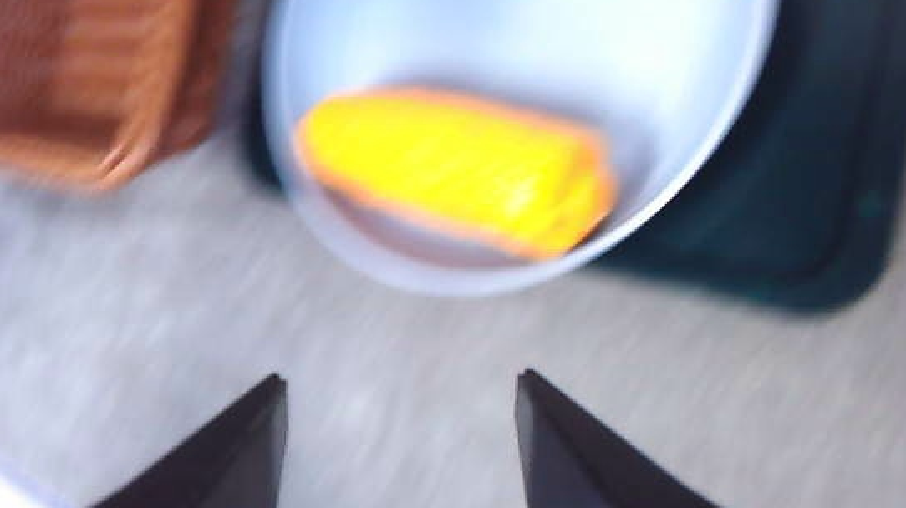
Input: Would a 10 inches advance of the TCP along its approach vector fall short of the black tray seen at (784,221)? Answer in JSON.
Output: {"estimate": false}
Input: Estimate the left/right move needed to align the gripper with the brown wicker basket seen at (79,67). Measure in inches. Answer in JSON. Count right as positive.
Output: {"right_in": -7.5}
Input: Which way should I jog the tool to line it up with the black tray seen at (784,221), left or right? Answer in JSON.
Output: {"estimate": "right"}
